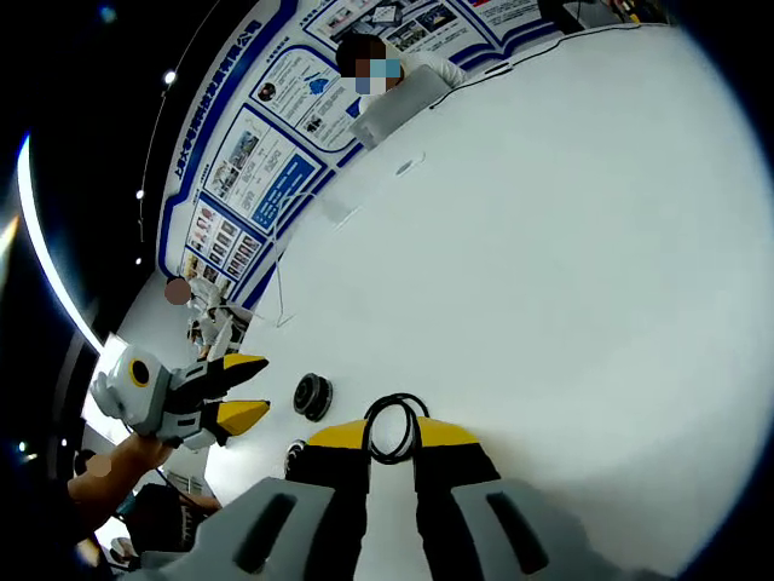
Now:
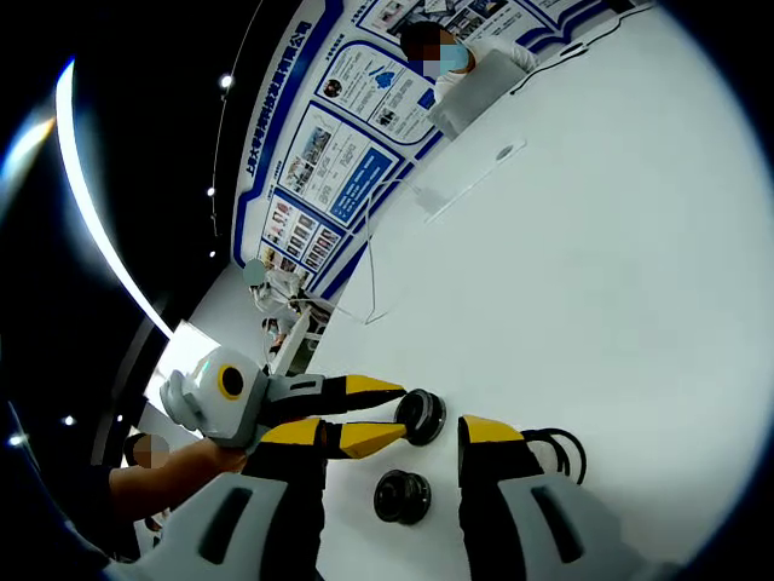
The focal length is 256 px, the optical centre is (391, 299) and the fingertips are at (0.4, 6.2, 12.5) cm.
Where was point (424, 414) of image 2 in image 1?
[313, 394]
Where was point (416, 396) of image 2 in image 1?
[308, 379]
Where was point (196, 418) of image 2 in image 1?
[119, 408]
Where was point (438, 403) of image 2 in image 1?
[325, 384]
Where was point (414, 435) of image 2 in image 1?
[305, 412]
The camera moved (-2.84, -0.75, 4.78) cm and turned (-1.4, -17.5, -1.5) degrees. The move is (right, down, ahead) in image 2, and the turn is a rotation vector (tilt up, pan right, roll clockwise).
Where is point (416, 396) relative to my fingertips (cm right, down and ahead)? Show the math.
Match in image 1: (308, 379)
Lens distortion: too large to triangulate
Depth: about 18.6 cm
Right of the camera: about 1.9 cm
Down from the camera: about 7.4 cm
Offset = (right, down, depth) - fingertips = (1.9, 7.4, 18.6) - (0.4, 6.2, 12.5) = (1.5, 1.2, 6.1) cm
Between the fingers? no
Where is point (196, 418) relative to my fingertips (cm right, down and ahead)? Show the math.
Match in image 1: (119, 408)
Lens distortion: too large to triangulate
Depth: about 14.6 cm
Right of the camera: about -15.9 cm
Down from the camera: about 9.6 cm
Offset = (right, down, depth) - fingertips = (-15.9, 9.6, 14.6) - (0.4, 6.2, 12.5) = (-16.3, 3.4, 2.1) cm
Between the fingers? no
